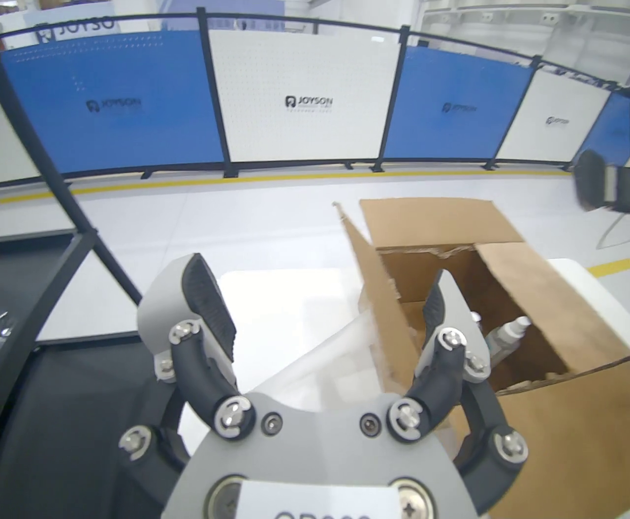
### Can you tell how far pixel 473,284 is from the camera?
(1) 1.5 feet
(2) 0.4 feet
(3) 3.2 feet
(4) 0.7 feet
(1) 1.5 feet

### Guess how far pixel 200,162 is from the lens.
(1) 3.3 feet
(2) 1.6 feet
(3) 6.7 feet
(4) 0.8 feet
(3) 6.7 feet

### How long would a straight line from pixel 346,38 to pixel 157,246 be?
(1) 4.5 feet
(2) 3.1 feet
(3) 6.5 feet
(3) 6.5 feet

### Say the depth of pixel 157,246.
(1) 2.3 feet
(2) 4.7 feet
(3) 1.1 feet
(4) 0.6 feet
(2) 4.7 feet

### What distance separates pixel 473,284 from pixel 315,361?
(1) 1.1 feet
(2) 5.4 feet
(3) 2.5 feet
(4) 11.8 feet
(1) 1.1 feet

